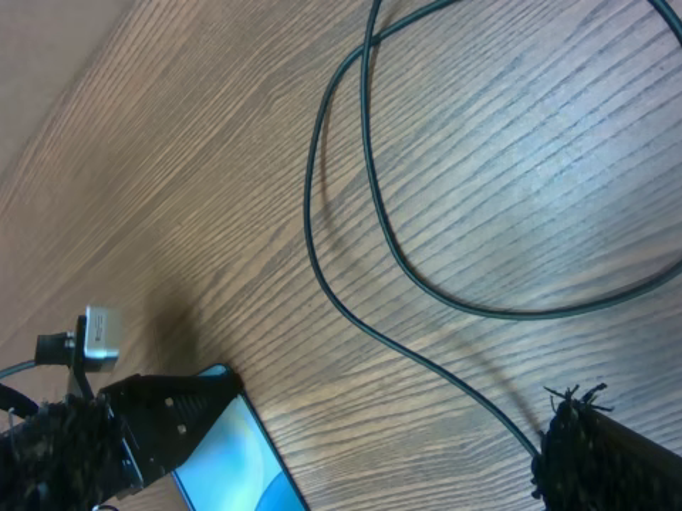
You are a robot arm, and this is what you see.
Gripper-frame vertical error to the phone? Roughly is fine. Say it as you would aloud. Down by twenty-six centimetres.
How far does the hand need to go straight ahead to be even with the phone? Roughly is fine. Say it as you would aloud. Twenty centimetres.
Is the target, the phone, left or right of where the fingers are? Left.
